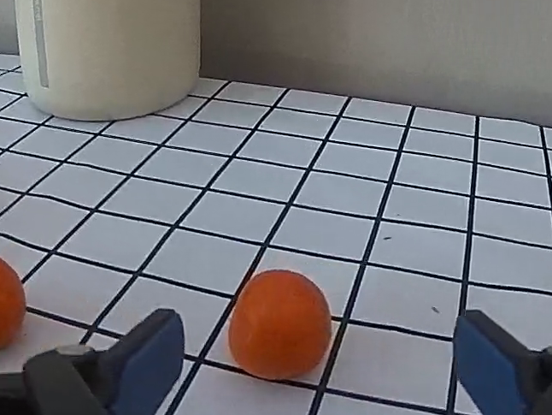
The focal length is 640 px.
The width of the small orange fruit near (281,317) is 3.5cm.
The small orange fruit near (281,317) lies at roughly 21.0cm from the camera.
